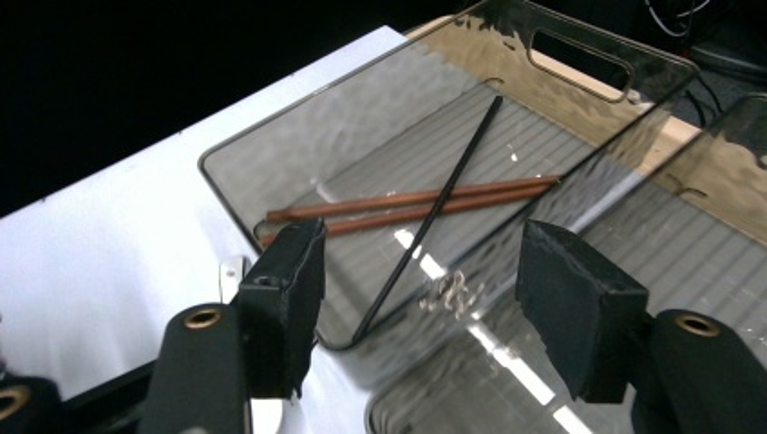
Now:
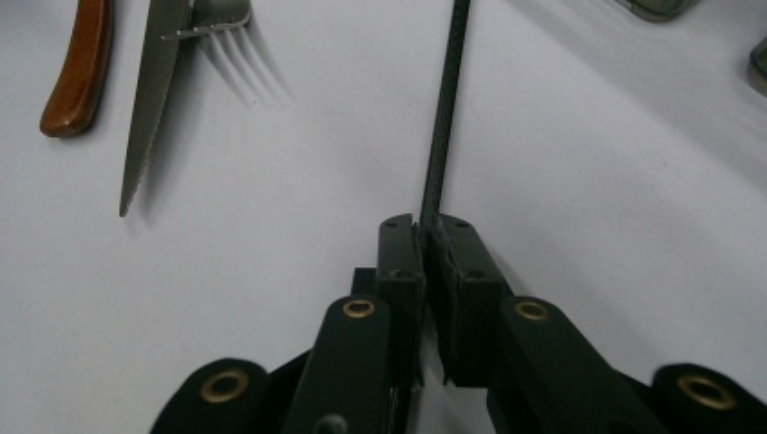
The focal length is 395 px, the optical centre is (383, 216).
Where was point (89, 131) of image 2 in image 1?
out of view
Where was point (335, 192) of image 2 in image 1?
out of view
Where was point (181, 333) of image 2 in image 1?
out of view
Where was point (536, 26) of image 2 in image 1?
out of view
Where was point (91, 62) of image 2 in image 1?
out of view
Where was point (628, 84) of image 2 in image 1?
out of view
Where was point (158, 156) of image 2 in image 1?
out of view
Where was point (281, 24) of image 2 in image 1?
out of view
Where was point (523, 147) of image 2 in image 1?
out of view
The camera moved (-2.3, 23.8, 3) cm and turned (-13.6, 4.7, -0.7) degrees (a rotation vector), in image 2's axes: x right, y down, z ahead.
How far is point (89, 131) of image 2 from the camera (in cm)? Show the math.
Same point in image 1: out of view, so can't triangulate
Depth ~ 13.9 cm
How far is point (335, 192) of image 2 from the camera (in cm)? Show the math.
Same point in image 1: out of view, so can't triangulate
Depth ~ 12.3 cm
